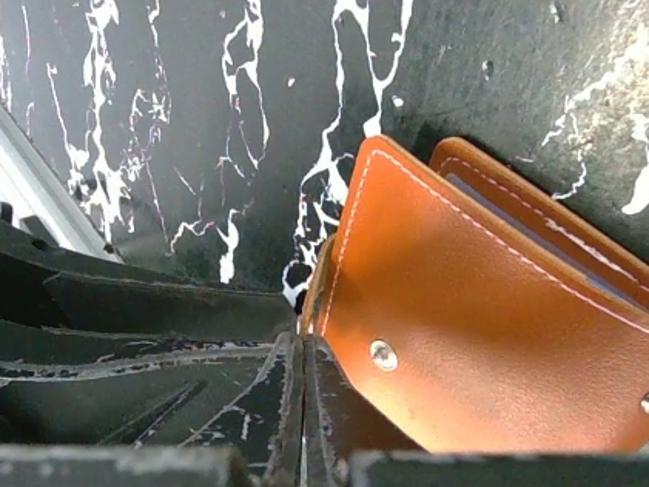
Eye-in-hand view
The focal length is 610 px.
Which way to the brown card holder located at (x=486, y=319) from the tool tip, left or right?
Right, no doubt.
